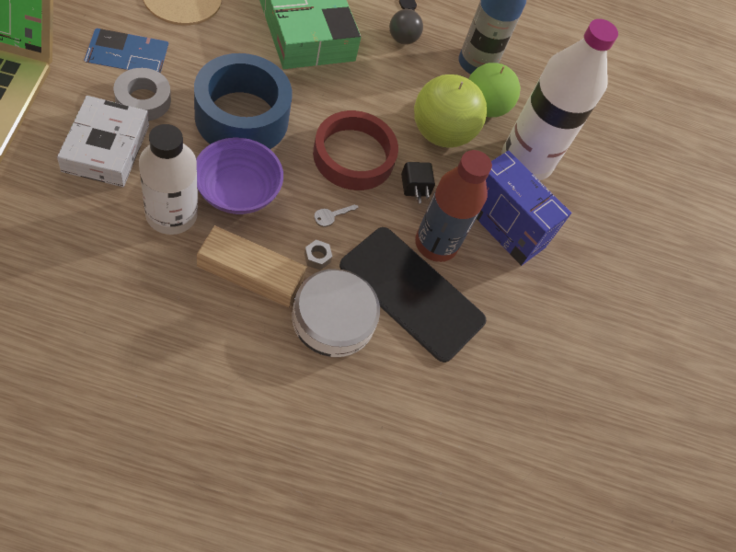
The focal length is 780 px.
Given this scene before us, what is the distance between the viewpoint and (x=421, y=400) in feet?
2.527

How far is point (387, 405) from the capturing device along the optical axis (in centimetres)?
76.1

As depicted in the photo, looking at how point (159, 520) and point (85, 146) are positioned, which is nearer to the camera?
point (159, 520)

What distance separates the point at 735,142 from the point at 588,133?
0.681 feet

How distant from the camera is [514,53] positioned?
102.5 cm

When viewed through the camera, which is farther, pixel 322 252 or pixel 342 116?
pixel 342 116

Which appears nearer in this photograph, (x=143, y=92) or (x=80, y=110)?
(x=80, y=110)

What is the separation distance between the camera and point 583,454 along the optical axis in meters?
0.774

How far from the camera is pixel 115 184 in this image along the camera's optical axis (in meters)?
0.821

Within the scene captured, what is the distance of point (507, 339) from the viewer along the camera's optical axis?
0.820 meters

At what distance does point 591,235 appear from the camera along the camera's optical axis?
90.5 centimetres

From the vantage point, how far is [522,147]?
2.925 ft

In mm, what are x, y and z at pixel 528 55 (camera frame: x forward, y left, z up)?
(1028, -211, 290)

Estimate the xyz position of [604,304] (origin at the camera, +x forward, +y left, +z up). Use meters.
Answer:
(0.863, -0.262, -0.031)

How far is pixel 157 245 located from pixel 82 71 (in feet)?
0.803

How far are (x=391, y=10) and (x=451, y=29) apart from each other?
0.082 metres

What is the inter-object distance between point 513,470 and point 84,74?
635 millimetres
